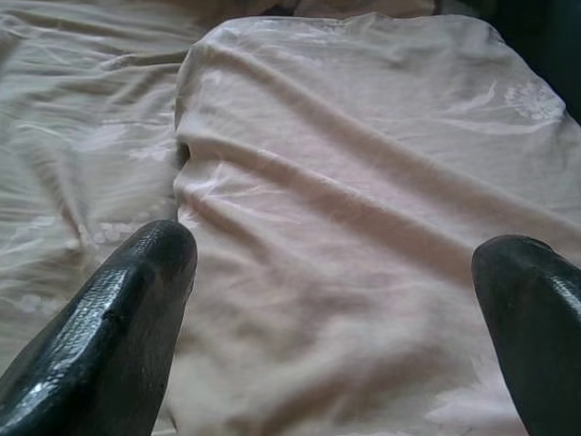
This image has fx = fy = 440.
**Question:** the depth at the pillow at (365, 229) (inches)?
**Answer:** 11.2 in

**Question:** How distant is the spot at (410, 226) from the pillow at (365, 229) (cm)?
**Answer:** 2.9 cm

